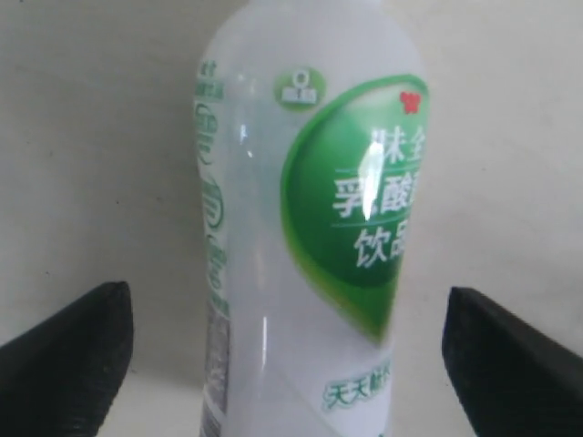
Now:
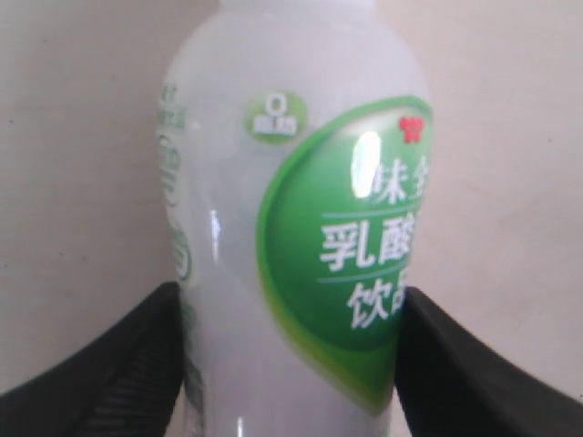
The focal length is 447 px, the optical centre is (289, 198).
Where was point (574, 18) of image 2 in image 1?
[527, 79]
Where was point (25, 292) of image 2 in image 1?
out of view
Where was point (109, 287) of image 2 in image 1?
[67, 188]
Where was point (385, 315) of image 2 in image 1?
moved
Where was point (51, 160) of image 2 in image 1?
[48, 50]
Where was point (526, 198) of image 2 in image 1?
[450, 211]
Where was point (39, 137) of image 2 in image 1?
[43, 24]
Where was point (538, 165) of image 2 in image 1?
[467, 187]
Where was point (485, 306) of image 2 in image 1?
hidden
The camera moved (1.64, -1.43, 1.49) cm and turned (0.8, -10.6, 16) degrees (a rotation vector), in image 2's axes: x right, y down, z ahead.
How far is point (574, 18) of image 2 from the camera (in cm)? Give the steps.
In image 1: (527, 79)
Lens distortion: small
With the camera's turn undone = (527, 79) rotated by (-0.8, 10.6, -16) degrees = (595, -8)
Disparity in y = -8 − 18 = -26 px
Pixels from centre = -8 − 198 = -206 px
Depth = (focal length × move down − pixels from centre × move ahead) ÷ disparity = (447 × (-1.43) − (-206) × 1.49) ÷ (-26) = (-639.21 − (-306.94)) ÷ (-26) = -332.27 ÷ (-26) = 12.8 cm
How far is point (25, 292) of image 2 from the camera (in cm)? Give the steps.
In image 1: out of view, so can't triangulate
Depth by eye ≈ 15.6 cm
